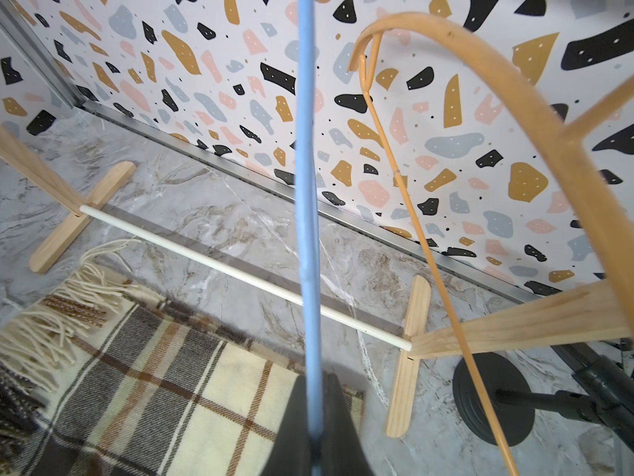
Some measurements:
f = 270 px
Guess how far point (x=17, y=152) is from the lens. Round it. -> 35 centimetres
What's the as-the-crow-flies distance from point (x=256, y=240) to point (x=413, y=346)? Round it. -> 30 centimetres
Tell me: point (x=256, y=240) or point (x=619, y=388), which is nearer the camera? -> point (x=619, y=388)
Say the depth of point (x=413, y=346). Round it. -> 38 centimetres
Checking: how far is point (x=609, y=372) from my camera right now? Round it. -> 22 centimetres
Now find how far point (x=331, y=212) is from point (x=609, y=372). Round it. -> 39 centimetres
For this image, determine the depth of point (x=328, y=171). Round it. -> 47 centimetres
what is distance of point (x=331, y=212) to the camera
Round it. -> 51 centimetres
